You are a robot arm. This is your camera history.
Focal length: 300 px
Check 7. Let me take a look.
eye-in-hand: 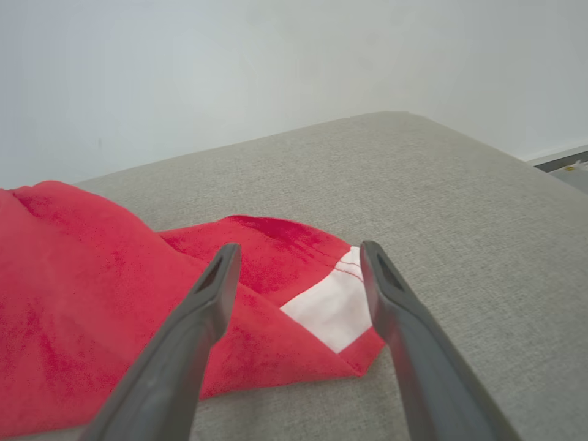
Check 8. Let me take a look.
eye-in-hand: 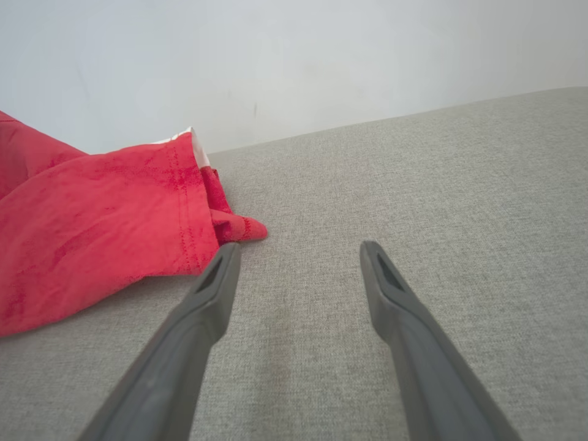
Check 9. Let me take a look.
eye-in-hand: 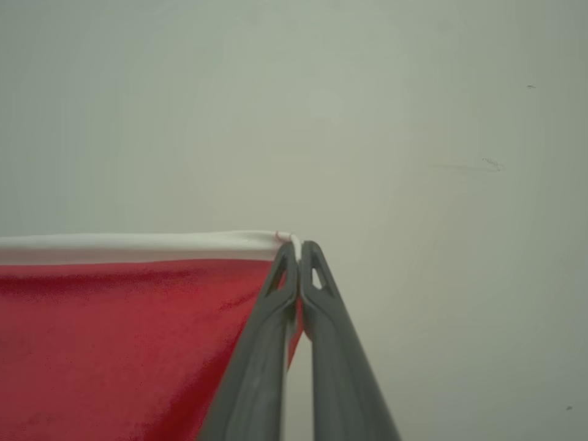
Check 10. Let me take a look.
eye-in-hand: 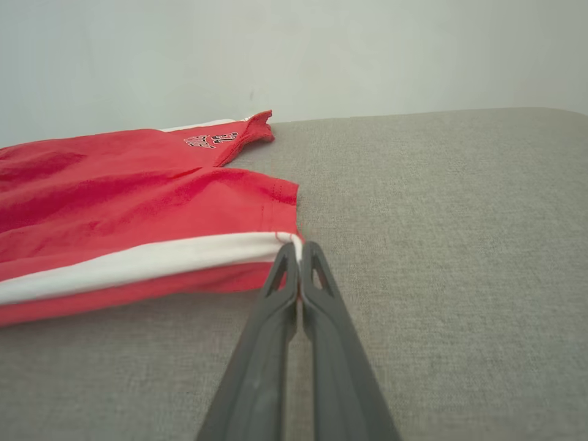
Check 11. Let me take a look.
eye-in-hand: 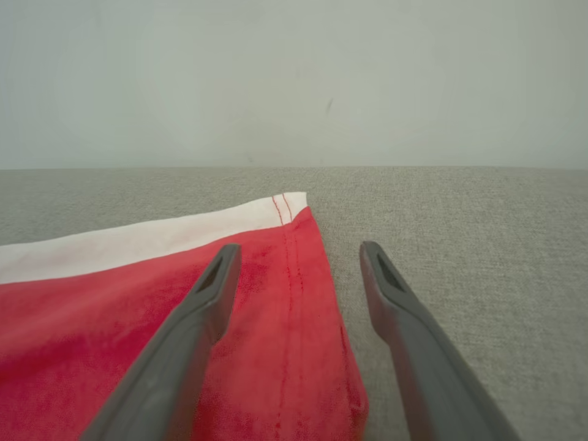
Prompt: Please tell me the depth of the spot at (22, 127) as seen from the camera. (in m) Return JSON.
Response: {"result_m": 0.528}

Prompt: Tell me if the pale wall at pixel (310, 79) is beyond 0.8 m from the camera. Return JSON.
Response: {"result": false}

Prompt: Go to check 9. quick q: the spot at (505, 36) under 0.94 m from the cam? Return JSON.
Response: {"result": true}

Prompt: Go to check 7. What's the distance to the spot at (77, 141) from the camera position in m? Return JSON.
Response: {"result_m": 0.531}

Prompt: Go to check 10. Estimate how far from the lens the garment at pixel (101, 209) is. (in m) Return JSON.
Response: {"result_m": 0.236}

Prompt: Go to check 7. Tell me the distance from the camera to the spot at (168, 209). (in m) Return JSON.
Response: {"result_m": 0.273}

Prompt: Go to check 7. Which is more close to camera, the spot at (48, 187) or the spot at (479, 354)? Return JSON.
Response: {"result": "spot at (479, 354)"}

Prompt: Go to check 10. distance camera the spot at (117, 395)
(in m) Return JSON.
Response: {"result_m": 0.136}

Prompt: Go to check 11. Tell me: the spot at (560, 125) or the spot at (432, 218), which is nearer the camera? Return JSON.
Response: {"result": "spot at (432, 218)"}

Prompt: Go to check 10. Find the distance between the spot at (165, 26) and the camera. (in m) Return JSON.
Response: {"result_m": 0.536}

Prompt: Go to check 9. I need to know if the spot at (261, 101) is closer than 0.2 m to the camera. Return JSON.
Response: {"result": false}

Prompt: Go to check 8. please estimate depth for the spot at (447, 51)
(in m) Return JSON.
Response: {"result_m": 0.471}

